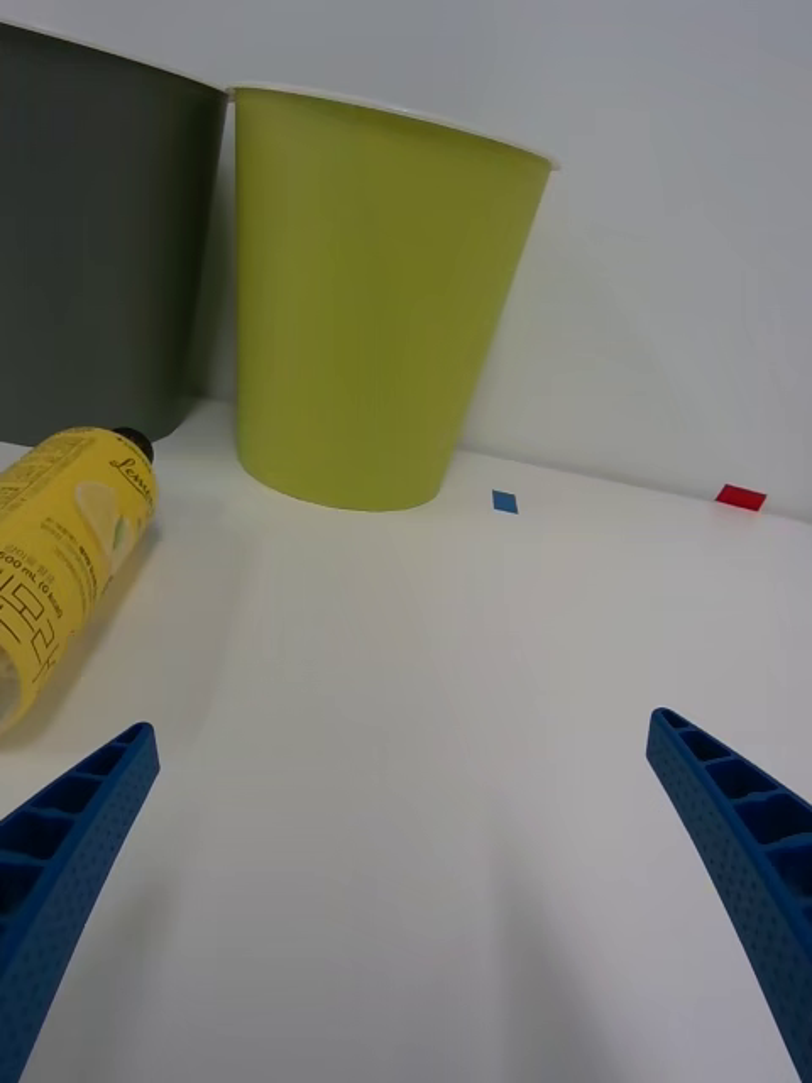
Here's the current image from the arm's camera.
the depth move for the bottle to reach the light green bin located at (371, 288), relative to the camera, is farther
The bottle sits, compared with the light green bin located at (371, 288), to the left in the photo.
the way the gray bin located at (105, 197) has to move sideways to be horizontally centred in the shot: right.
